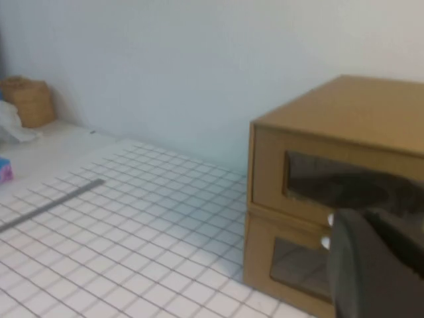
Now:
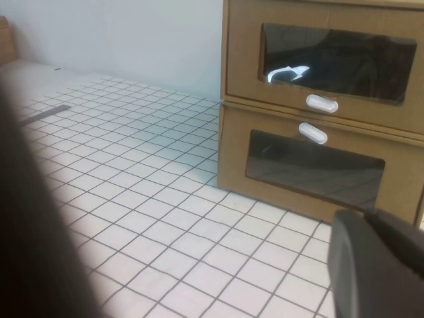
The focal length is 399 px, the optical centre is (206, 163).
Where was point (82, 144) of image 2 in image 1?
[115, 226]
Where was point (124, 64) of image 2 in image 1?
[155, 133]
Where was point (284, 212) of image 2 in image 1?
[306, 316]
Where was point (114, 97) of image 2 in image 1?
[145, 169]
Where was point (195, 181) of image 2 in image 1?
[221, 275]
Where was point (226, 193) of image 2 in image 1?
[251, 291]
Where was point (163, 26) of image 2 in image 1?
[192, 103]
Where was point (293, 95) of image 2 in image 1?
[315, 212]
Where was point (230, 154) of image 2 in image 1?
[256, 256]
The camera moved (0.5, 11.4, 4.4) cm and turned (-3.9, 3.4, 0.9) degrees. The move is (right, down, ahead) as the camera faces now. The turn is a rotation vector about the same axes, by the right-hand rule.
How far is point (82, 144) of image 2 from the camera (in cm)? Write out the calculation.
Same point in image 1: (115, 226)
Lens distortion: small
Without the rotation = (115, 226) rotated by (3.9, -3.4, -0.9) degrees = (91, 201)
Shift in y = 201 - 144 = 57 px
Pixels from centre = 201 - 163 = 38 px
Depth = (focal length · move down - pixels from centre · move ahead) / shift = (399 · 11.4 - 38 · 4.4) / 57 = (4548.6 - 167.2) / 57 = 4381.4 / 57 = 76.9 cm
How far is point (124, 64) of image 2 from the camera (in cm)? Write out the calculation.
Same point in image 1: (155, 133)
Lens distortion: small
Without the rotation = (155, 133) rotated by (3.9, -3.4, -0.9) degrees = (130, 106)
Shift in y = 106 - 64 = 42 px
Pixels from centre = 106 - 163 = -57 px
Depth = (focal length · move down - pixels from centre · move ahead) / shift = (399 · 11.4 - (-57) · 4.4) / 42 = (4548.6 - (-250.8)) / 42 = 4799.4 / 42 = 114.3 cm
